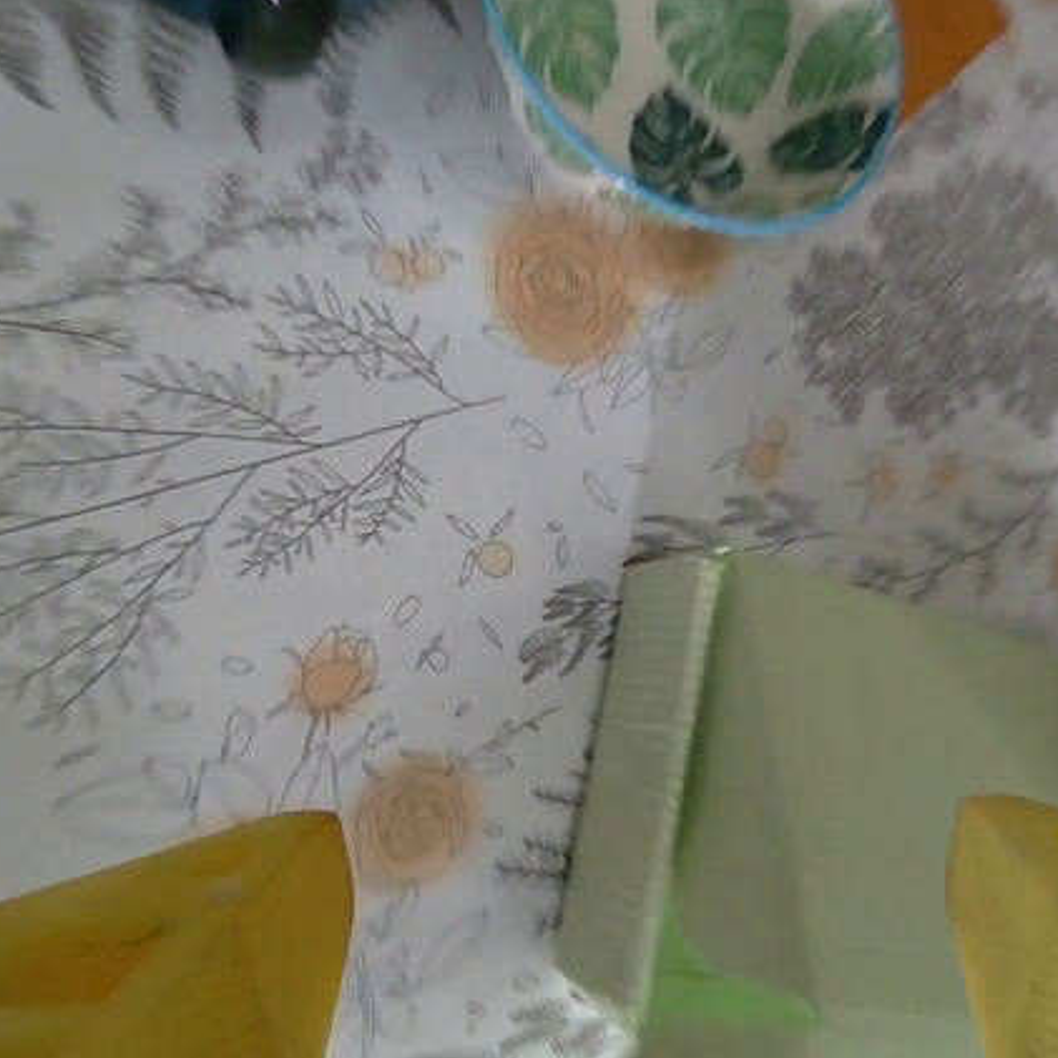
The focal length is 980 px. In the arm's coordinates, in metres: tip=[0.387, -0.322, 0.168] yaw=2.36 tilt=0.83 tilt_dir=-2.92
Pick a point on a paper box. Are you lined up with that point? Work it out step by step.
Paper box: pixel (800, 722)
Going straight down, the gripper lands at: (313, 779)
Offset right in the picture ≈ 0.086 m
Offset up in the picture ≈ 0.012 m
Picture right, in the arm's axes = (cos(yaw), sin(yaw)) = (cos(2.36), sin(2.36)) = (-0.710, 0.704)
Picture up, in the arm's axes = (-sin(yaw), cos(yaw)) = (-0.704, -0.710)
Move = offset right × picture right + offset up × picture up = 0.086 × (-0.710, 0.704) + 0.012 × (-0.704, -0.710) = (-0.070, 0.052) m
Goal = tip + move = (0.387, -0.322) + (-0.070, 0.052) = (0.317, -0.270) m
Distance to move = √((-0.070)² + 0.052²) = 0.087 m
Lined up (within 0.02 m)? 0.087 ≥ 0.02, so no
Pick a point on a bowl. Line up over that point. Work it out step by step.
Bowl: pixel (699, 43)
Going straight down, the gripper lands at: (313, 779)
Offset right in the picture ≈ 0.093 m
Offset up in the picture ≈ 0.205 m
Picture right, in the arm's axes = (cos(yaw), sin(yaw)) = (cos(2.36), sin(2.36)) = (-0.710, 0.704)
Picture up, in the arm's axes = (-sin(yaw), cos(yaw)) = (-0.704, -0.710)
Move = offset right × picture right + offset up × picture up = 0.093 × (-0.710, 0.704) + 0.205 × (-0.704, -0.710) = (-0.210, -0.080) m
Goal = tip + move = (0.387, -0.322) + (-0.210, -0.080) = (0.177, -0.402) m
Distance to move = √((-0.210)² + (-0.080)²) = 0.225 m
Already lined up (within 0.02 m)? 0.225 ≥ 0.02, so no
